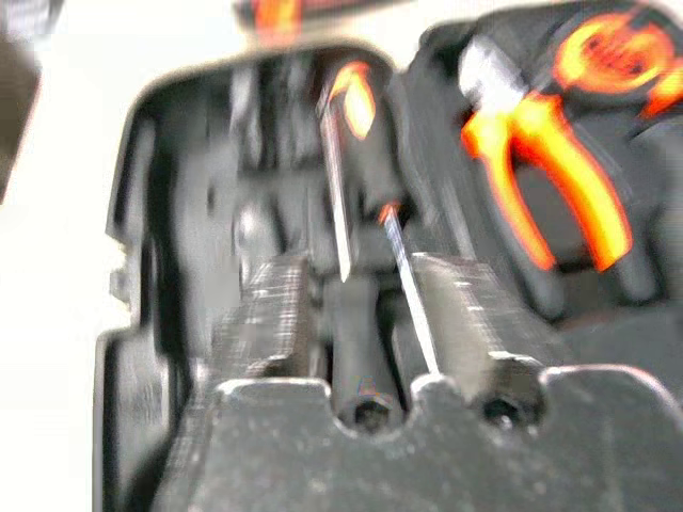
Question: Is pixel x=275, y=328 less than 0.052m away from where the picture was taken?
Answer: No

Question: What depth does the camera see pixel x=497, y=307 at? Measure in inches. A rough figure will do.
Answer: ~3in

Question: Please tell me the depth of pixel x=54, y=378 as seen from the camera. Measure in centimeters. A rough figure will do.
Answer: ~18cm

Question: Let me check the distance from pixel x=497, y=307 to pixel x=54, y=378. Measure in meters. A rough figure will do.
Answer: ~0.19m

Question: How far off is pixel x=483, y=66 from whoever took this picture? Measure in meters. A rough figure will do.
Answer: ~0.22m

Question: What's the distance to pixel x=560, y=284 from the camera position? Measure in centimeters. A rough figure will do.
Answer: ~16cm

